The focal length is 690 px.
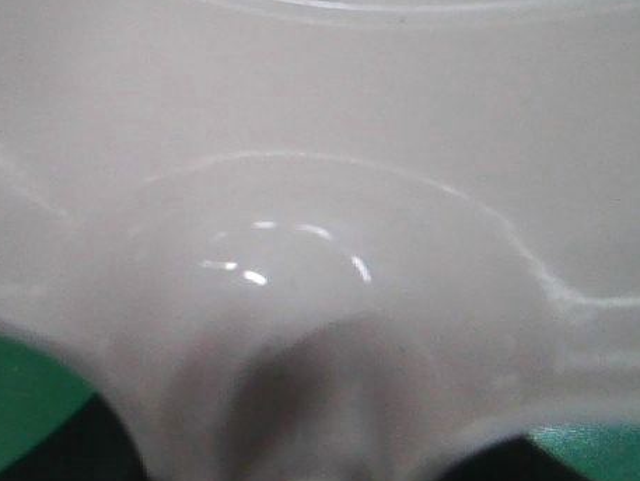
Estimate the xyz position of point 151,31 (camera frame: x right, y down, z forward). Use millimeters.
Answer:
(-31, -38, 121)

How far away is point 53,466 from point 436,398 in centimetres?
5.2

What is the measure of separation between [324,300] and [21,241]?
50mm

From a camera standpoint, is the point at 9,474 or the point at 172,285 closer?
the point at 9,474

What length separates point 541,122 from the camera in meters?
0.12

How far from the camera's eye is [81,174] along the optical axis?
0.362 feet

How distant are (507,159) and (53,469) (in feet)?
0.27

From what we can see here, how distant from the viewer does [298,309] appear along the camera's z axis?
0.10 m

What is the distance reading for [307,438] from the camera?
0.10 meters

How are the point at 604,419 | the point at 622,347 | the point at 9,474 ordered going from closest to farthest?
1. the point at 9,474
2. the point at 622,347
3. the point at 604,419

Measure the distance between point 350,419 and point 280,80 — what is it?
6.0 cm

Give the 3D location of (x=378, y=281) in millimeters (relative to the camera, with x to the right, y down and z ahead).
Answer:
(9, 6, 109)

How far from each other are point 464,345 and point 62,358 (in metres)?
0.10

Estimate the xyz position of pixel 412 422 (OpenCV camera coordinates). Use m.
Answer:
(0.013, 0.025, 0.099)

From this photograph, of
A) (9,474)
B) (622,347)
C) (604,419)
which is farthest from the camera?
(604,419)

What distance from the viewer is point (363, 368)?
9.9 cm

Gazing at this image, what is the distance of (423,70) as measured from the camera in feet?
0.40

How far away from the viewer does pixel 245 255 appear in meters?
0.11

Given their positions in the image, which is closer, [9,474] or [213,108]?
[9,474]

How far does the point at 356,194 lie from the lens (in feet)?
0.37

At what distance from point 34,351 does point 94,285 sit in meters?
0.09

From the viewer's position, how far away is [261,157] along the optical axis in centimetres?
11.7

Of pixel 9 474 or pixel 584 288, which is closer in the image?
pixel 9 474
